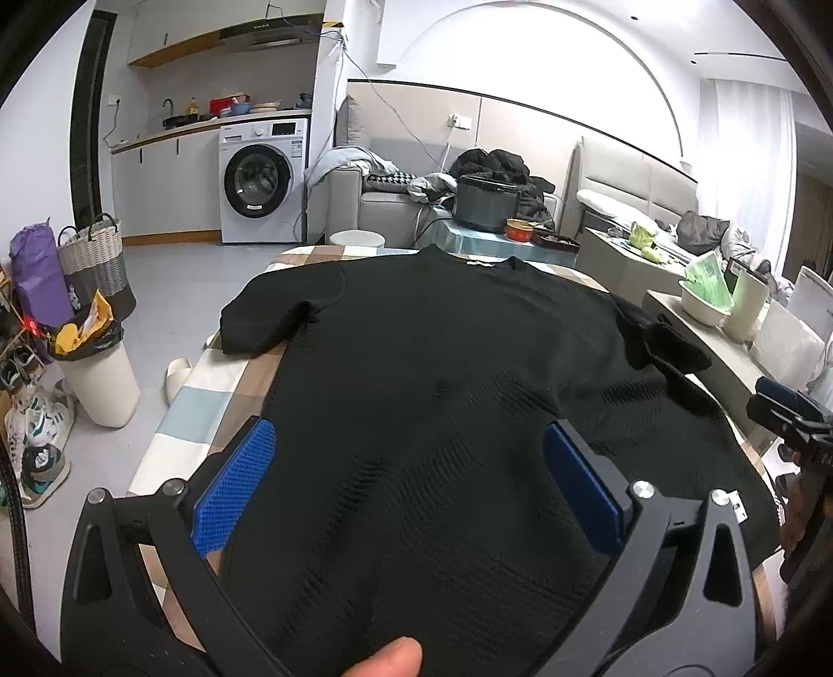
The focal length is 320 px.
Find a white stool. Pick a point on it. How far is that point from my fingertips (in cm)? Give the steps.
Where the fingertips would meet: pixel (407, 413), depth ≈ 13.1 cm
White stool: pixel (345, 236), depth ≈ 184.4 cm
Ahead = object depth - fingertip depth = 184.4 - 13.1 = 171.3 cm
Right of the fingertips ≈ -37.6 cm
Down from the fingertips ≈ -58.9 cm
Total distance = √(ahead² + right² + down²) = √(171.3² + (-37.6)² + (-58.9)²) = 185.0 cm
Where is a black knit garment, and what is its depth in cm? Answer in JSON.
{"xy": [409, 506], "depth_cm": 21.4}
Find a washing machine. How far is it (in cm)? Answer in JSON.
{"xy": [264, 153], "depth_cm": 189.6}
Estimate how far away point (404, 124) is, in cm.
239.7
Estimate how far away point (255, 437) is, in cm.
9.8
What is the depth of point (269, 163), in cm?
195.9
